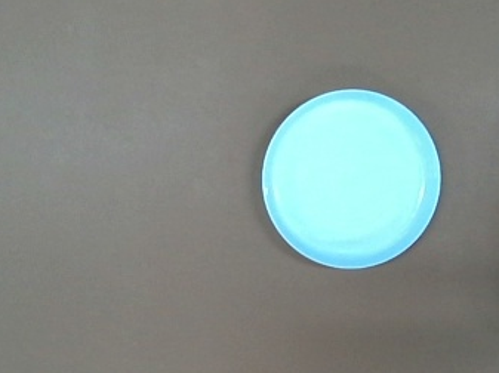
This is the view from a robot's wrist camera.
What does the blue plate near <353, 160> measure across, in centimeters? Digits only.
18.6
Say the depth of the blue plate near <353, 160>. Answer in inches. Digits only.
23.9
